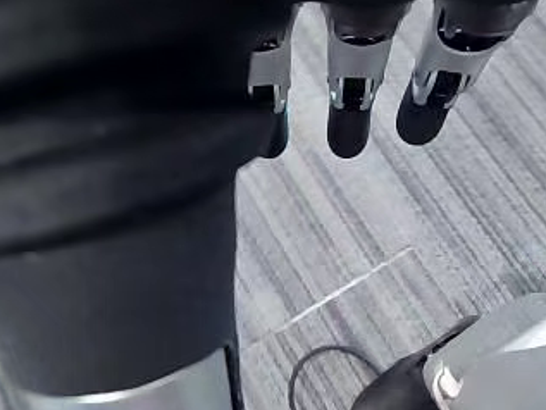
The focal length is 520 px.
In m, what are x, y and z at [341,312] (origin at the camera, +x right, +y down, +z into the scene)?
(0.080, 0.127, 0.601)

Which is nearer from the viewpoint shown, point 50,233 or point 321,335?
point 50,233

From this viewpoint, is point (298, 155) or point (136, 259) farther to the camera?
point (298, 155)

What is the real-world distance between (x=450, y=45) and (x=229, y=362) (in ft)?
0.391

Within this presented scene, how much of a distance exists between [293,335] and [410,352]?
0.135m

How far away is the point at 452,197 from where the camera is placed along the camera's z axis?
24.42 inches

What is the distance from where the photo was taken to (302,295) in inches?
24.37

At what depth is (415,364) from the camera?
0.527 metres

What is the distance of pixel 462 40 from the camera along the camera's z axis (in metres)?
0.146

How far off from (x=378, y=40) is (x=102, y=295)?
0.455 ft

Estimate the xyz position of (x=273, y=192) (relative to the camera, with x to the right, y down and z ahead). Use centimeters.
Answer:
(0.0, -1.5, 67.4)

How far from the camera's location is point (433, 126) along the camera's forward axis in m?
0.200

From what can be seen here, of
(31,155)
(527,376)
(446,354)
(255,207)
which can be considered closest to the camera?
(31,155)

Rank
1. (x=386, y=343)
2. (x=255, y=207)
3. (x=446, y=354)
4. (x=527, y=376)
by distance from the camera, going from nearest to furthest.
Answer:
(x=527, y=376), (x=446, y=354), (x=386, y=343), (x=255, y=207)

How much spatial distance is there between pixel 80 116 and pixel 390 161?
0.627m

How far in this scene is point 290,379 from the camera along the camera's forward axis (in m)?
0.587

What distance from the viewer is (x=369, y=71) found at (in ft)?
0.611

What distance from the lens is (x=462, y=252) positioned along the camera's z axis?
1.953ft

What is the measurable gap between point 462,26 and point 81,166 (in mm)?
117

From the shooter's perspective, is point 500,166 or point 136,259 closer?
point 136,259

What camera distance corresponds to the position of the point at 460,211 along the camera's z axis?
612 millimetres

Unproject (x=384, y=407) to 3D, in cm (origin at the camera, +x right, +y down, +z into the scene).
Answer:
(11.8, 21.3, 52.9)

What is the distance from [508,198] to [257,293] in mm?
312
